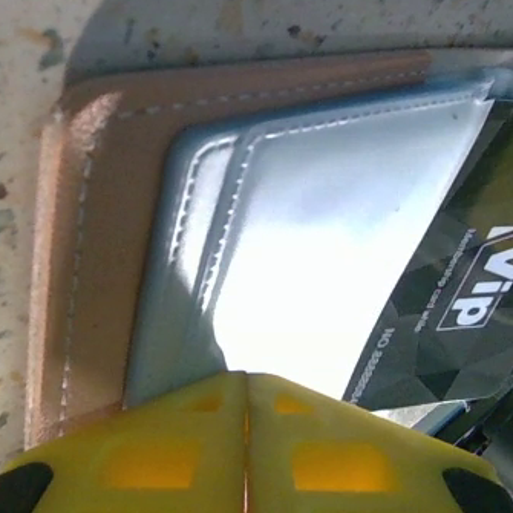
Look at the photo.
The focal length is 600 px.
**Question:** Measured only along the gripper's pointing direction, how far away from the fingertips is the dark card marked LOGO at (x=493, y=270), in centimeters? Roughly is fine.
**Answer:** Ignoring sideways offset, the dark card marked LOGO at (x=493, y=270) is ahead of the fingertips along the approach axis by 4 cm.

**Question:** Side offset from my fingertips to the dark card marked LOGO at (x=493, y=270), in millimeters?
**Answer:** The side offset from the fingertips to the dark card marked LOGO at (x=493, y=270) works out to 54 mm right.

